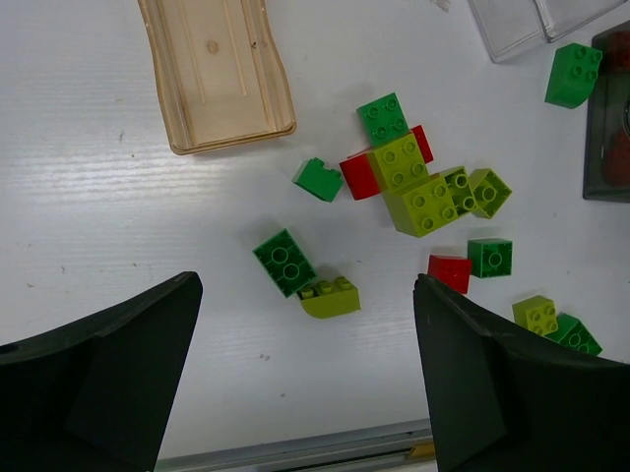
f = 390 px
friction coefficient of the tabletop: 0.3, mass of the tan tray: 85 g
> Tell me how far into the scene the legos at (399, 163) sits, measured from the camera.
About 26.7 centimetres
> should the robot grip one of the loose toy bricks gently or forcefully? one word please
gently
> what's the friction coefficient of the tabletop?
it's 0.3
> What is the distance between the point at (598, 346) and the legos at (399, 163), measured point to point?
About 29.7 centimetres
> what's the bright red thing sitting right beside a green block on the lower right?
it's a red toy building brick.
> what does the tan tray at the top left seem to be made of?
it looks like it's made of plastic.
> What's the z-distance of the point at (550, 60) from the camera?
About 35.1 centimetres
